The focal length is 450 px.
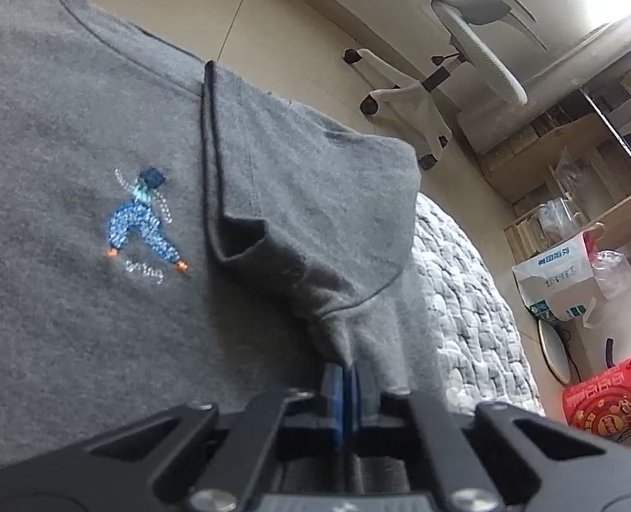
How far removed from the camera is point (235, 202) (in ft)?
0.571

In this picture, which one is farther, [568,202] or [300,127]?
[568,202]

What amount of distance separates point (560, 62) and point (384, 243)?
2.111 meters

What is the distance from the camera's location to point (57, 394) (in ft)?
0.330

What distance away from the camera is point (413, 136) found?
1.633 meters

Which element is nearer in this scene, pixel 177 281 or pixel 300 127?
pixel 177 281

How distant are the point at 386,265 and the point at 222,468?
16.0 cm

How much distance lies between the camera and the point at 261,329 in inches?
6.34

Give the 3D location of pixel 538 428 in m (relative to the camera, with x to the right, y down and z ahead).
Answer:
(0.044, 0.034, 0.075)

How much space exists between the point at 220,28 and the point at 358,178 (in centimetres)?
108.9

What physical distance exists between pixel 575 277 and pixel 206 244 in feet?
5.315

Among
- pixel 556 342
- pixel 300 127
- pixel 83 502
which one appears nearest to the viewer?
pixel 83 502

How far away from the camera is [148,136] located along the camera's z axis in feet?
0.562

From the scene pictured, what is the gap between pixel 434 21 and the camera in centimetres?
130.3

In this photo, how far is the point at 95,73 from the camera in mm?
167

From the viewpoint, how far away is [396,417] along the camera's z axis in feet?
0.313

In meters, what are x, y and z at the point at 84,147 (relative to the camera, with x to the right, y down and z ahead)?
(-0.086, -0.040, 0.146)

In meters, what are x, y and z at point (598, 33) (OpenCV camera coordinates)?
(1.324, -1.080, 1.611)

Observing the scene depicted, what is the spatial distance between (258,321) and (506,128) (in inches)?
84.64

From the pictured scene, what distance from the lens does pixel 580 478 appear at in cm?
5.6

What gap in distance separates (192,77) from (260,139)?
51mm

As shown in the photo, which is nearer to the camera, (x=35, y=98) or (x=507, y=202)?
(x=35, y=98)

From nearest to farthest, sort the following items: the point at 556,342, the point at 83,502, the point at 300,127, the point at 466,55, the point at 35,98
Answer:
the point at 83,502 < the point at 35,98 < the point at 300,127 < the point at 466,55 < the point at 556,342
